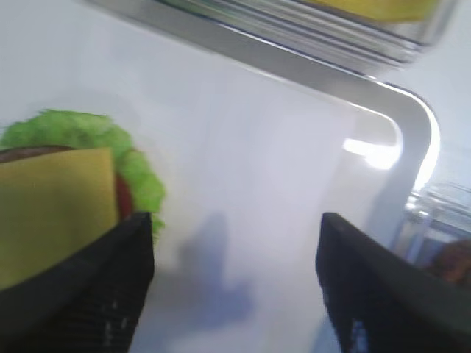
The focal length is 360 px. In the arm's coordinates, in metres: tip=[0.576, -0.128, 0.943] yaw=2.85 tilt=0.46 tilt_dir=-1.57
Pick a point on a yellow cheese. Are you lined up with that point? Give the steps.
Yellow cheese: at (57, 196)
Spot straight below the gripper: (258, 214)
Gap right in the image ≈ -0.103 m
Gap up in the image ≈ 0.011 m
Image right, in the arm's axes = (cos(yaw), sin(yaw)) = (cos(2.85), sin(2.85)) = (-0.958, 0.287)
Image up, in the arm's axes = (-sin(yaw), cos(yaw)) = (-0.287, -0.958)
Move = gap right × image right + gap up × image up = -0.103 × (-0.958, 0.287) + 0.011 × (-0.287, -0.958) = (0.096, -0.040) m
Target = tip + move = (0.576, -0.128) + (0.096, -0.040) = (0.672, -0.168) m
Distance to move = √(0.096² + (-0.040)²) = 0.104 m
Lined up (within 0.02 m)? 0.104 ≥ 0.02, so no
